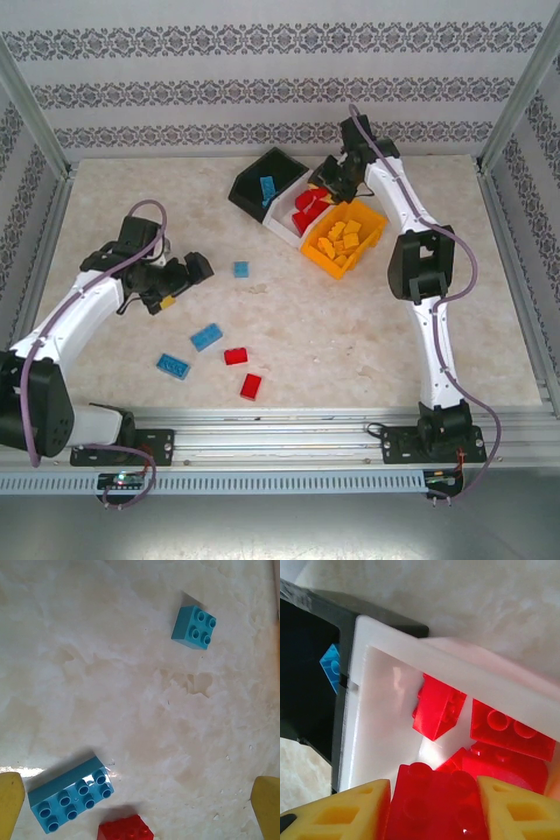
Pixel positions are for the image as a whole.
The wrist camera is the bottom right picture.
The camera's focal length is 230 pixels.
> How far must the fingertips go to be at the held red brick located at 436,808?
1.9 centimetres
